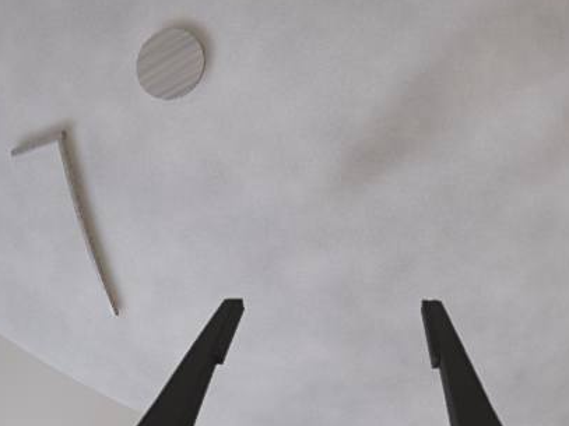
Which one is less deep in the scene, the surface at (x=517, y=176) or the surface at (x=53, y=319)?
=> The surface at (x=517, y=176)
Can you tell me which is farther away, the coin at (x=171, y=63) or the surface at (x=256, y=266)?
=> The surface at (x=256, y=266)
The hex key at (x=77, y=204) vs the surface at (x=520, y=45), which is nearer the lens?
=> The surface at (x=520, y=45)
